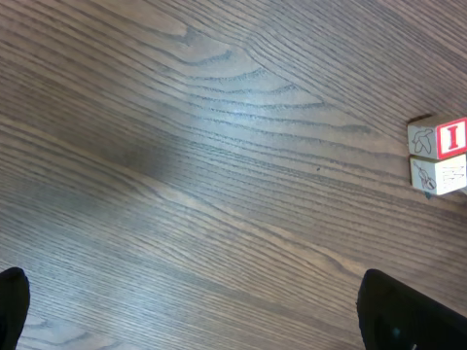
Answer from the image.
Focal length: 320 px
If the cream picture cube @ <439, 175> were moved to the opposite side of the gripper, would it then be to the right of the gripper from the camera's view?
A) no B) yes
A
If you stood opposite the camera facing the lens, which side is the cream picture cube @ <439, 175> on, right or left?
A) left B) right
A
